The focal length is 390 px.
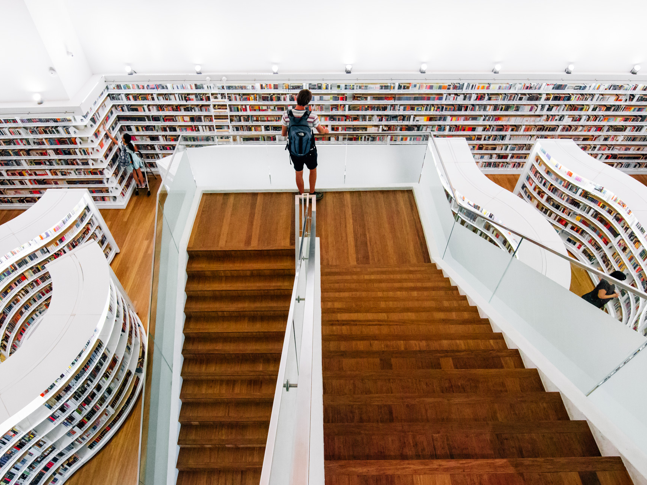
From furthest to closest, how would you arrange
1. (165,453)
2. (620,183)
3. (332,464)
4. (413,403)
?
(620,183), (165,453), (413,403), (332,464)

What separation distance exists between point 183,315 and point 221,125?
4.85 meters

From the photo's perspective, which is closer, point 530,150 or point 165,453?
point 165,453

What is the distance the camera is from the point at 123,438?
15.7 ft

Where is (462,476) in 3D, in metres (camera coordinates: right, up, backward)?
(0.58, -0.97, -1.62)

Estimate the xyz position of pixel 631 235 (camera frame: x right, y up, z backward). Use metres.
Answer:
(4.43, 0.10, -5.67)

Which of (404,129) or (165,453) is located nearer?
(165,453)

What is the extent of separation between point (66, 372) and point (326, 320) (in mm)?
2695

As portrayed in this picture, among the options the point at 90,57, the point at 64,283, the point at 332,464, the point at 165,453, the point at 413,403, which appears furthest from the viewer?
the point at 90,57

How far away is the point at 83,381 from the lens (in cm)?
403

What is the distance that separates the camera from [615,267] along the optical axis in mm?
6110

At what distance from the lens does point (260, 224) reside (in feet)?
15.0

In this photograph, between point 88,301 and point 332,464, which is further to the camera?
point 88,301

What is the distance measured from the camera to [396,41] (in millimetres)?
6918

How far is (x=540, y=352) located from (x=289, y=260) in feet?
8.43

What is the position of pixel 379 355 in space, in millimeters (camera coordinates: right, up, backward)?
(380, -770, -2656)

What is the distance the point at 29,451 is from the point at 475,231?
495 cm

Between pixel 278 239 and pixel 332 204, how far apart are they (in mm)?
962

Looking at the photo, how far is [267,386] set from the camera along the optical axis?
4.03 meters

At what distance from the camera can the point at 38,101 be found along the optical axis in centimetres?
644

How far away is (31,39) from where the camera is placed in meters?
5.87

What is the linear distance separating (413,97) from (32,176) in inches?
297

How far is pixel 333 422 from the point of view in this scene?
202 centimetres
